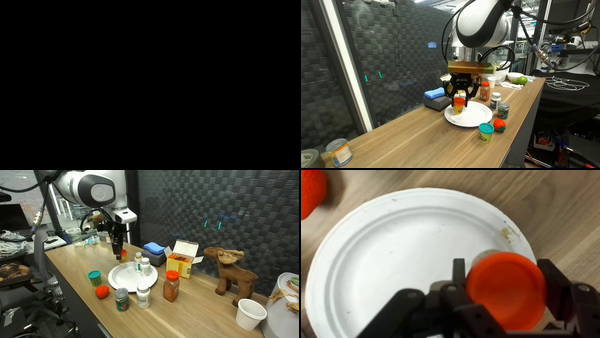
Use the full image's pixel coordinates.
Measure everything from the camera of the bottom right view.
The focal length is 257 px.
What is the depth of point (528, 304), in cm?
15.2
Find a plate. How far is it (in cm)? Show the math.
Pixel: (394, 251)
Edge pixels: (304, 302), (499, 209)
Apparent size = √((499 − 304)² + (302 − 209)²) = 216 px
Real size ≈ 19.2 cm
Depth = focal length × real size / apparent size = 257 × 19.2 / 216 = 22.8 cm
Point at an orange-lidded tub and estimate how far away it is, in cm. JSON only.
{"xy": [506, 291], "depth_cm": 15.2}
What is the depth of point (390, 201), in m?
0.212
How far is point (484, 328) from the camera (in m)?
0.089
